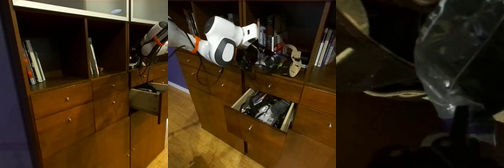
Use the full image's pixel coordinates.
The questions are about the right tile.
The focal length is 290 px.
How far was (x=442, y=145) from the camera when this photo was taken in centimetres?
11.7

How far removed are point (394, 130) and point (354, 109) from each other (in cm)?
5.8

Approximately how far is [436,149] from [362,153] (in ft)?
0.77

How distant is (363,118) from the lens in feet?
1.12

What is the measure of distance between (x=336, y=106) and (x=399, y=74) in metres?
0.13

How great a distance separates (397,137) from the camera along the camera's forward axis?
1.220 feet

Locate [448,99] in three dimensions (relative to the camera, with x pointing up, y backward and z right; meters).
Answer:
(-0.009, -0.160, 0.015)

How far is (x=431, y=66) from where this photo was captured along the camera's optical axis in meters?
0.16

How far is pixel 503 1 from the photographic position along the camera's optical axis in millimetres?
125

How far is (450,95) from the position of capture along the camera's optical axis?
158mm

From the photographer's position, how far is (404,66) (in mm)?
210

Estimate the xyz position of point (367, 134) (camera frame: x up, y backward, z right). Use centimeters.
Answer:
(-5.6, -34.3, -5.5)

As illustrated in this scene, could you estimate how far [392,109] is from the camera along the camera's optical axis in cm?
36.9

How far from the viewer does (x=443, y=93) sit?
159 mm

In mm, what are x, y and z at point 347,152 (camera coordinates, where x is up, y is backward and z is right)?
(-70, -322, -71)
